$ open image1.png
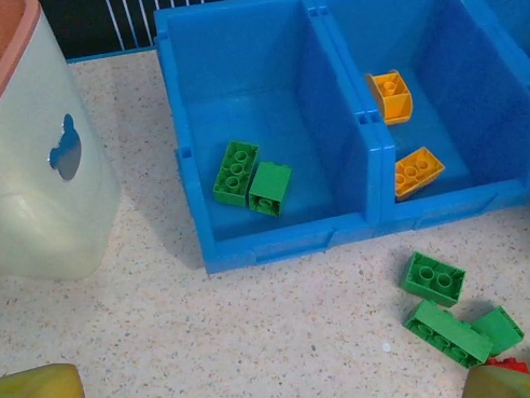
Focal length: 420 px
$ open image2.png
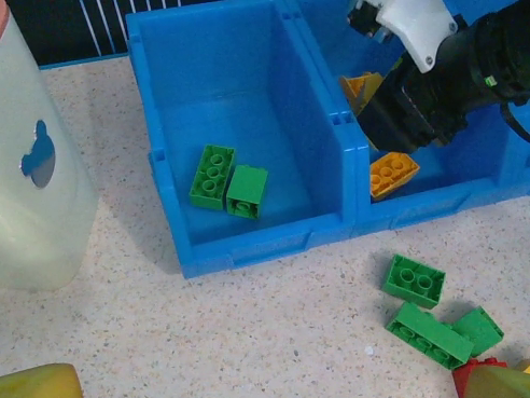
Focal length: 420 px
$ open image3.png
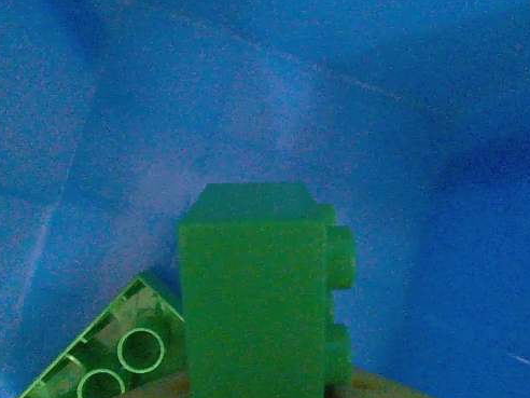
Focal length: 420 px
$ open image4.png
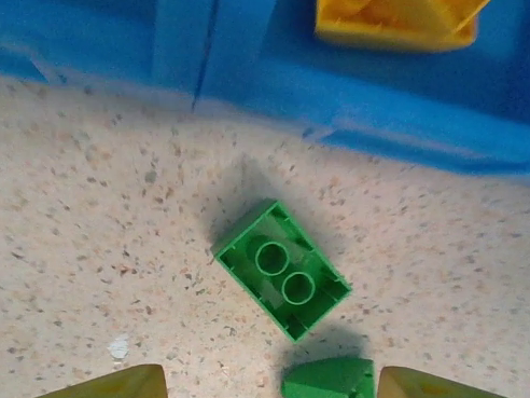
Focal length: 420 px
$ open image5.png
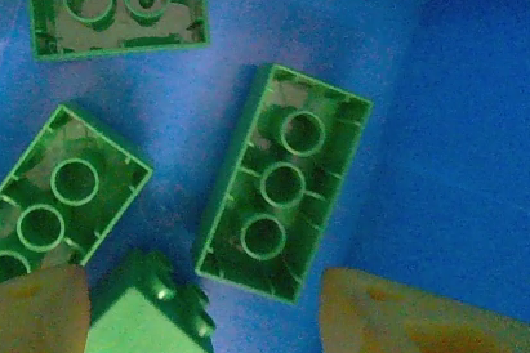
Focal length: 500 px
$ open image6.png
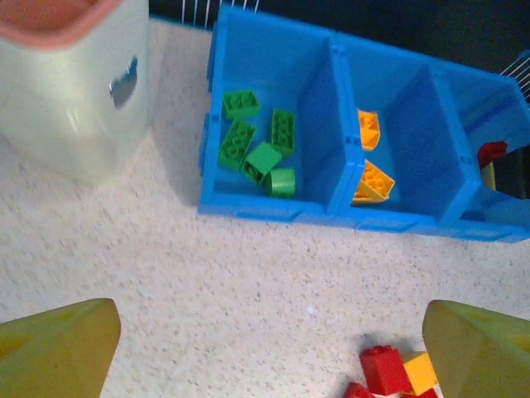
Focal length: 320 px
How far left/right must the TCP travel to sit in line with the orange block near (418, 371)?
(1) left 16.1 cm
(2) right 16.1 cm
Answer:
2
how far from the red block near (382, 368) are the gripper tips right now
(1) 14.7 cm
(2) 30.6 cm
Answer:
2
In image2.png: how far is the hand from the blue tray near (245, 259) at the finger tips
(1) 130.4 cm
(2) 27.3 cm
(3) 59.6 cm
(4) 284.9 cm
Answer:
2
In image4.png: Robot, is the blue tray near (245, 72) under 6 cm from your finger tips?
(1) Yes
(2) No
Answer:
2
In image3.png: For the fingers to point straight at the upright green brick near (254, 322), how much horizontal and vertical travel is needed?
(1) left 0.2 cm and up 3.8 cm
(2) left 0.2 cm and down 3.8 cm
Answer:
1
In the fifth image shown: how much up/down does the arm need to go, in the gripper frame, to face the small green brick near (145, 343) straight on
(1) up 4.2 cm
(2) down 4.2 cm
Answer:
2
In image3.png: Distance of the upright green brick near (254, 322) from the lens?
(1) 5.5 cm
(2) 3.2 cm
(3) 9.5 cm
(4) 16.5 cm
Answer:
1
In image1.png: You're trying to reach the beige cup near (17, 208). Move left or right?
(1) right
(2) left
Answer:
2
